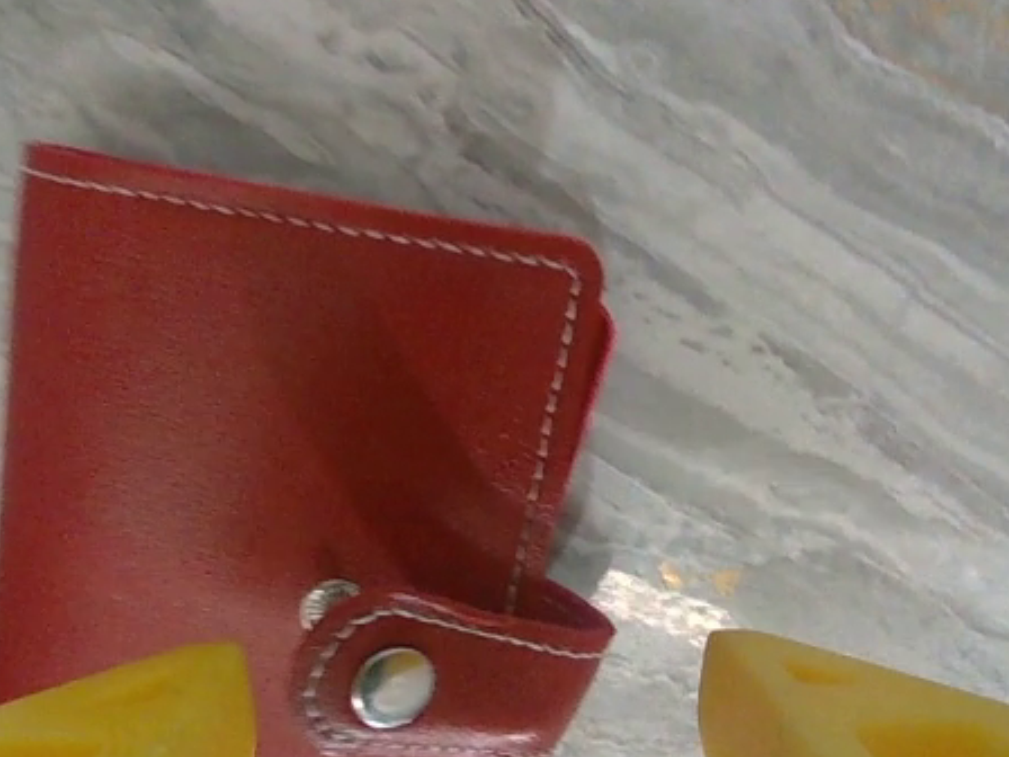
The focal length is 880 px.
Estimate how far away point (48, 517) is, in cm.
11.4
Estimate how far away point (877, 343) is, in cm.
11.4
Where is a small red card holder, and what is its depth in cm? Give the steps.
Location: (280, 390)
Edges: (4, 505), (550, 543)
Span in the image = sqrt((550 - 4)^2 + (543 - 505)^2) = 547 px
Real span: about 7.2 cm
Distance from the camera = focal length * real span / span in the image = 880 * 7.2 / 547 = 11.6 cm
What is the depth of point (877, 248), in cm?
11.1
